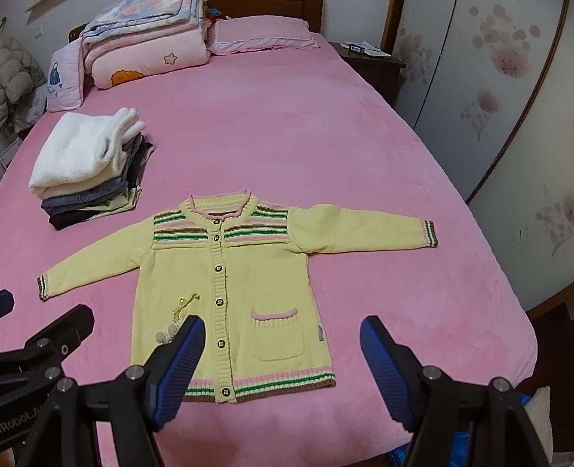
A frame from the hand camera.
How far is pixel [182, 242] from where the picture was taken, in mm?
486 mm

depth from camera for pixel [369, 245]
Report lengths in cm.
49.7 cm

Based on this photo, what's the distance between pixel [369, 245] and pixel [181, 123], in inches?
26.6 in

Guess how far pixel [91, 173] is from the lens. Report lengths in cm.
43.7 cm

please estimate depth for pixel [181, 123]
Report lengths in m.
0.752 m

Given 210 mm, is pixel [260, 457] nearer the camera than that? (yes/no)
no

